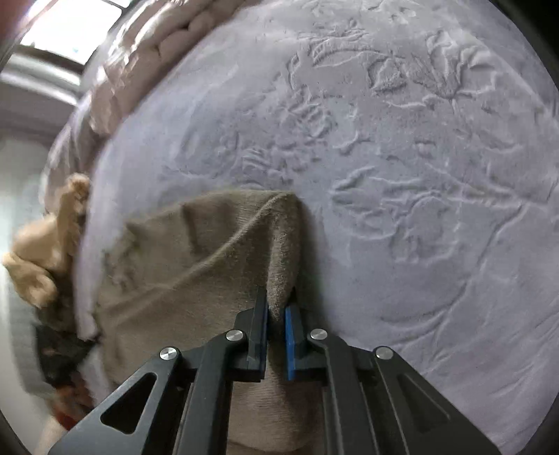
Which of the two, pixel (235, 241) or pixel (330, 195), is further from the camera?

pixel (235, 241)

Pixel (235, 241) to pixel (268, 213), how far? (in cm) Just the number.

3

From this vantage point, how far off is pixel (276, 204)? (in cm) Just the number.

12

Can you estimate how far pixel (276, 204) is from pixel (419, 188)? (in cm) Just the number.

7

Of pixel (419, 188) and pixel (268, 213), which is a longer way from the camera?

pixel (268, 213)

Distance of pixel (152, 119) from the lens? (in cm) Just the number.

24

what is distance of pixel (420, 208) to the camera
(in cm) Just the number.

8

